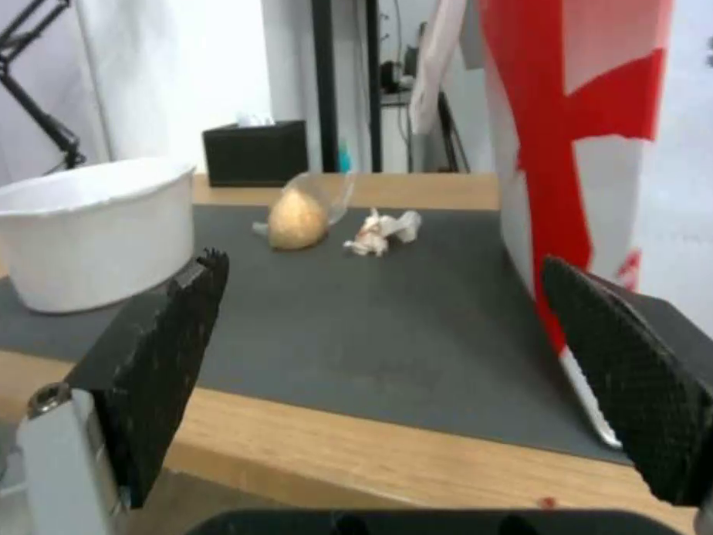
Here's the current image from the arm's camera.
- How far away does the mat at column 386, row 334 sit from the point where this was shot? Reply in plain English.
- Its depth is about 0.345 meters.
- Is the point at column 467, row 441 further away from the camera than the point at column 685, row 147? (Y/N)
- Y
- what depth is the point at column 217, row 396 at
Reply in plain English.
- 0.297 meters.
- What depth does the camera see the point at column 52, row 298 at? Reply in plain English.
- Looks like 0.401 meters.
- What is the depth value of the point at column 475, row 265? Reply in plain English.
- Looks like 0.441 meters.
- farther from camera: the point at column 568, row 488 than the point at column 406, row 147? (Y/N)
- N
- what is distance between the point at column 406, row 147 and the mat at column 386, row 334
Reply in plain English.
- roughly 1.709 meters
